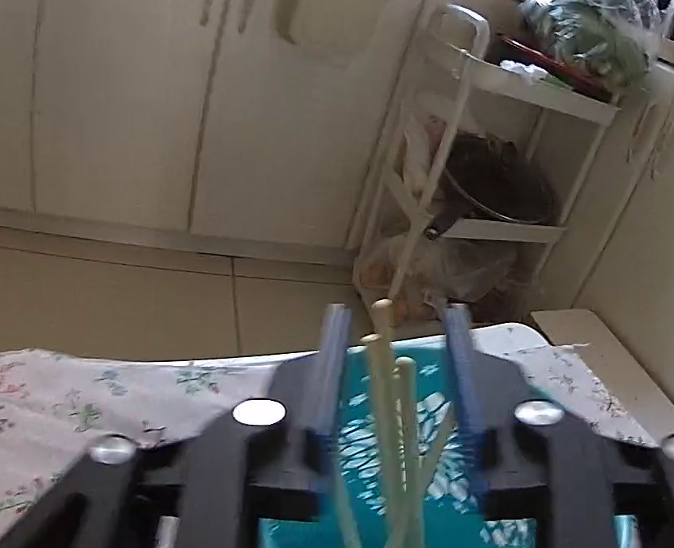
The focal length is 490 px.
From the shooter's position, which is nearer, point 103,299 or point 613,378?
point 613,378

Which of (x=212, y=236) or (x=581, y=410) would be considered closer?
(x=581, y=410)

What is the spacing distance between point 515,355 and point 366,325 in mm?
651

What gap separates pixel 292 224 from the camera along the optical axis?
1095 mm

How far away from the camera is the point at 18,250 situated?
3.064ft

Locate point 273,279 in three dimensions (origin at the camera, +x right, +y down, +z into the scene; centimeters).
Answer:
(-14.7, 1.5, 113.6)

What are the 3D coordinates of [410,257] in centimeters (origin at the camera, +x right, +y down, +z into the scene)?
(13.5, -3.0, 89.8)

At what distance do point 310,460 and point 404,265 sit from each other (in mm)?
843

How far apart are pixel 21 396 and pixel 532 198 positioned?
0.946 meters

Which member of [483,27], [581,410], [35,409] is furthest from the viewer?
[483,27]

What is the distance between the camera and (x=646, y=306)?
747 millimetres

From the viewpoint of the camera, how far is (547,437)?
70 millimetres

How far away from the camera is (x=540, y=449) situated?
7.0 centimetres

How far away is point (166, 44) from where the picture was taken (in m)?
0.786

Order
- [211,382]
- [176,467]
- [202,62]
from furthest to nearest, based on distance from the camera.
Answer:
1. [202,62]
2. [211,382]
3. [176,467]

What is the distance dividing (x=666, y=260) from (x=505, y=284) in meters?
0.401

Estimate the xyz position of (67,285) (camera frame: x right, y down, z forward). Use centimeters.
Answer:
(-56.4, 4.3, 91.8)

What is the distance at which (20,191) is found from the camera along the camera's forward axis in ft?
2.950

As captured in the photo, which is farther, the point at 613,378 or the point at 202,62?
the point at 202,62

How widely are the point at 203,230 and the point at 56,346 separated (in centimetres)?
42.3

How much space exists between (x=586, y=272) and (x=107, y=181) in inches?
39.35

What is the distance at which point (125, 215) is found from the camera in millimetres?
995

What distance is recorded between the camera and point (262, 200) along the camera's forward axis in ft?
3.406
